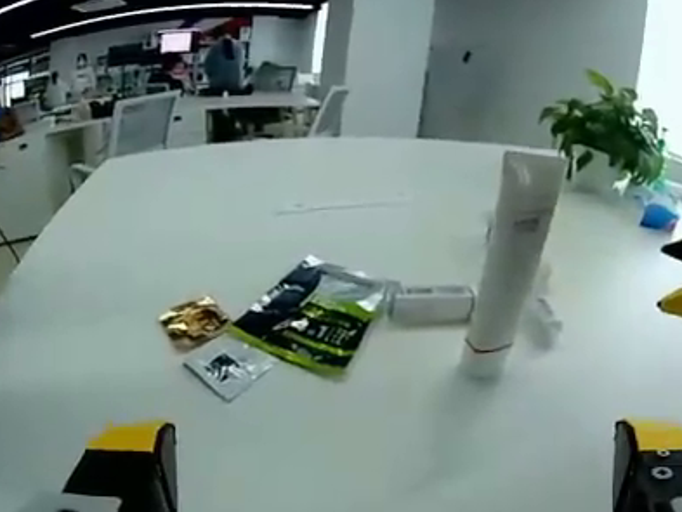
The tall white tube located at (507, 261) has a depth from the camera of 230 mm.
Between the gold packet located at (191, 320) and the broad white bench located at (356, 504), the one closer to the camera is the broad white bench.
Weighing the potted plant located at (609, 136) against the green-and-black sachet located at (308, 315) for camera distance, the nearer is the green-and-black sachet.
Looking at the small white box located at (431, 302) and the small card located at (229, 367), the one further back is the small white box.
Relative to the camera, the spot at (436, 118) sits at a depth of 3741 mm.
